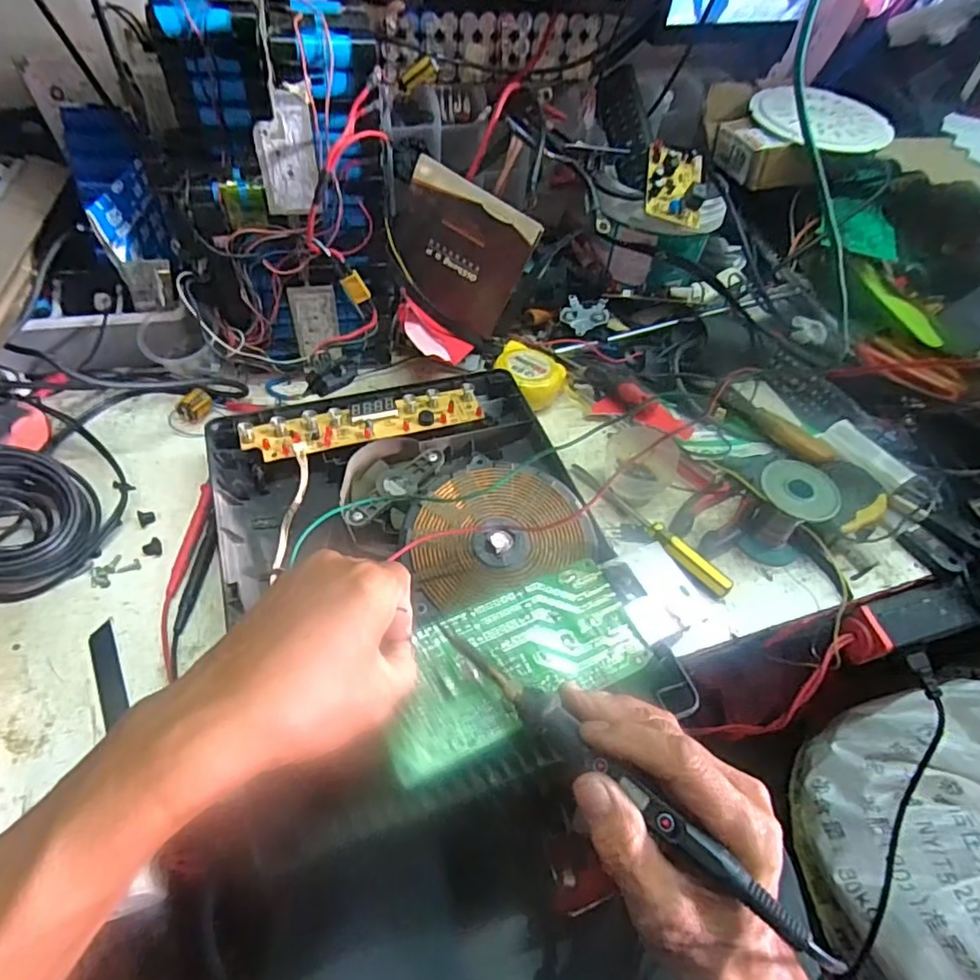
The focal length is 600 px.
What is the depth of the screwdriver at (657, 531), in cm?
50.4
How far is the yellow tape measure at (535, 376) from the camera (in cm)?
59.8
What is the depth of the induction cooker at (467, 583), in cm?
44.0
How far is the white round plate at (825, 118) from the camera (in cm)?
64.4
